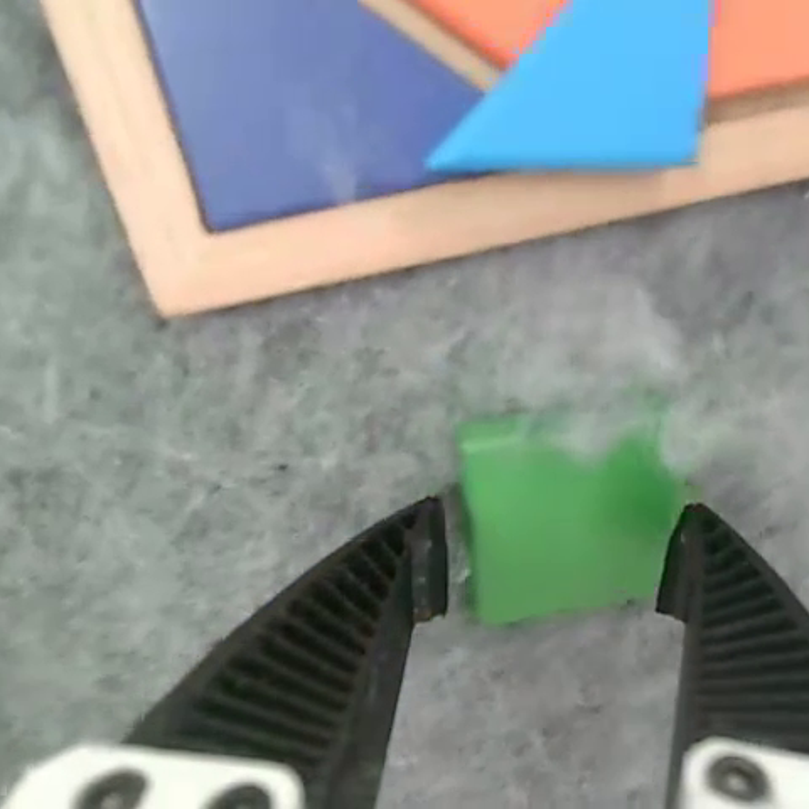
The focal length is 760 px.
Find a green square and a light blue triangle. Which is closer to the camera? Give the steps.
Green square: at (563, 514), depth ~ 12.3 cm
Light blue triangle: at (602, 86), depth ~ 9.3 cm
Depths: 9.3 < 12.3
Closer to the camera: light blue triangle
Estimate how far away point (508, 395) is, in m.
0.12
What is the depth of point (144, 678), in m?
0.13
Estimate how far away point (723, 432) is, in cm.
13.2
